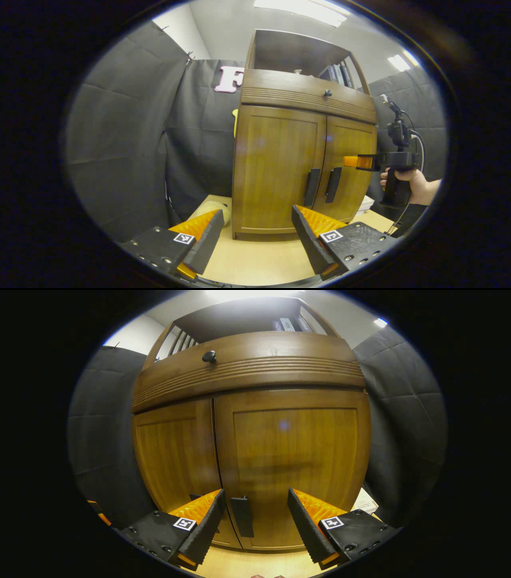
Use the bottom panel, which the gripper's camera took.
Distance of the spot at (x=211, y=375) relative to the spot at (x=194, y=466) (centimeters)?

approximately 18.6 cm

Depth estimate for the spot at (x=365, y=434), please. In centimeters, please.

approximately 15.3 cm

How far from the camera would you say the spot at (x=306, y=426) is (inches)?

approximately 6.7 in

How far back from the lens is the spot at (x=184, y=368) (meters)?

approximately 0.195 m

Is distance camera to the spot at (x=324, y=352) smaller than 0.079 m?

nope

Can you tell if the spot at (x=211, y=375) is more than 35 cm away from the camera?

nope

